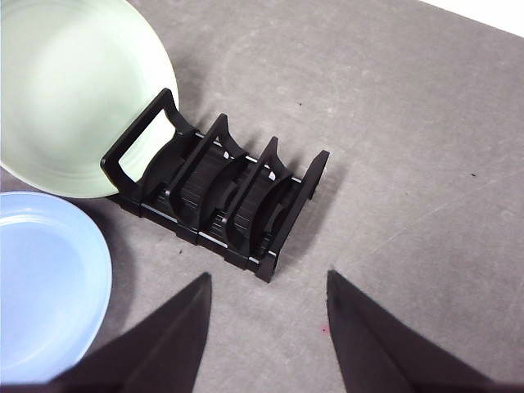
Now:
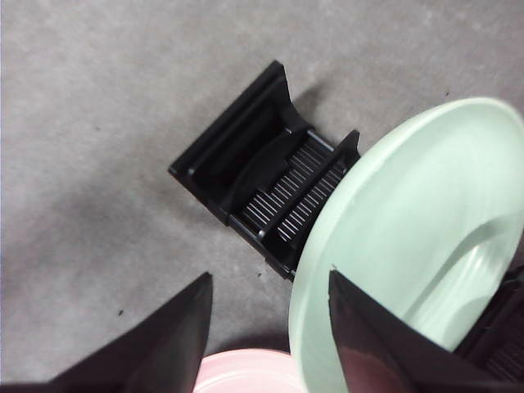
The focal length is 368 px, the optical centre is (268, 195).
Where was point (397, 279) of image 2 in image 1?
[89, 118]
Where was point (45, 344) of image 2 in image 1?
out of view
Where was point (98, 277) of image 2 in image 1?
out of view
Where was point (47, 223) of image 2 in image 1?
out of view
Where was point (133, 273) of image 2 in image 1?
out of view
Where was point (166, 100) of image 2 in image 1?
out of view
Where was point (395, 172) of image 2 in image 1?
[54, 33]
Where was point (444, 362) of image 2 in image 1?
on the gripper
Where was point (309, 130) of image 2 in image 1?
hidden
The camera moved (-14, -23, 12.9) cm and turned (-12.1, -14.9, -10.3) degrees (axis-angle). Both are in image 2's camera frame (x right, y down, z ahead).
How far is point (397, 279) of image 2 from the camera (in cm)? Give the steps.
Match in image 1: (89, 118)
Lens distortion: small
With the camera's turn undone = (89, 118) rotated by (12.1, 14.9, 10.3) degrees = (210, 19)
Parallax in y = 19 - 279 = -260 px
Pixels from centre = 19 - 195 = -176 px
Depth = (focal length * move down - pixels from centre * move ahead) / parallax = (368 * (-23) - (-176) * 12.9) / (-260) = (-8464 - (-2270.4)) / (-260) = -6193.6 / (-260) = 23.8 cm
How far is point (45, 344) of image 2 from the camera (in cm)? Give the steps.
Match in image 1: out of view, so can't triangulate
Depth by eye ≈ 31.0 cm
